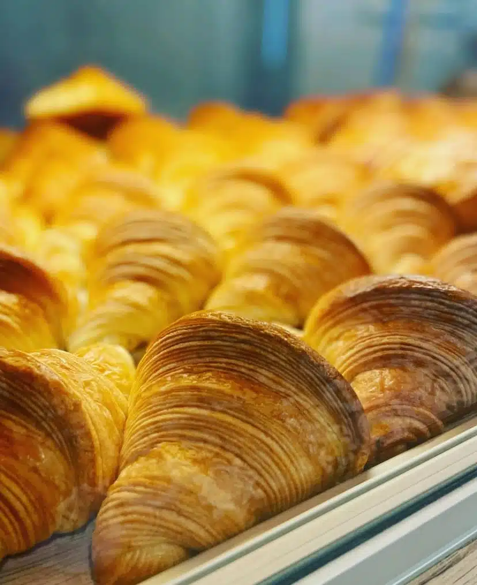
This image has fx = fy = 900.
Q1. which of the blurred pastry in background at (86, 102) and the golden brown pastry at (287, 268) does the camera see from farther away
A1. the blurred pastry in background

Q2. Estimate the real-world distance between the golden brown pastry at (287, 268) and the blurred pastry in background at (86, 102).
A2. roughly 399 mm

